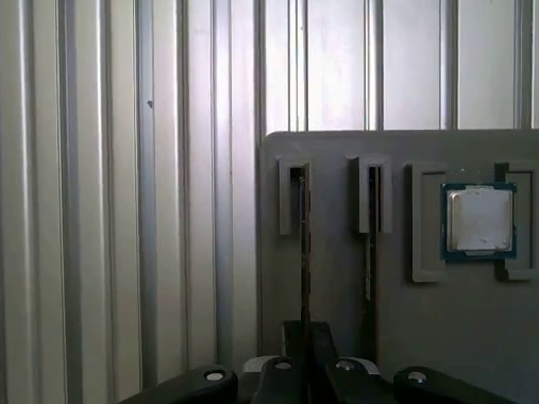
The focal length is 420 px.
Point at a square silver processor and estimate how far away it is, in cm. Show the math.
Position in the image: (478, 208)
Endpoints: (479, 186), (479, 253)
Size in the image = 253 - 186 = 67 px
Physical size ≈ 3.2 cm
Distance = focal length · physical size / size in the image = 420 · 3.2 / 67 = 20.1 cm
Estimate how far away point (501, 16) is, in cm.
21.6
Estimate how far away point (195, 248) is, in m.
0.217
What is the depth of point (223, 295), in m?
0.219
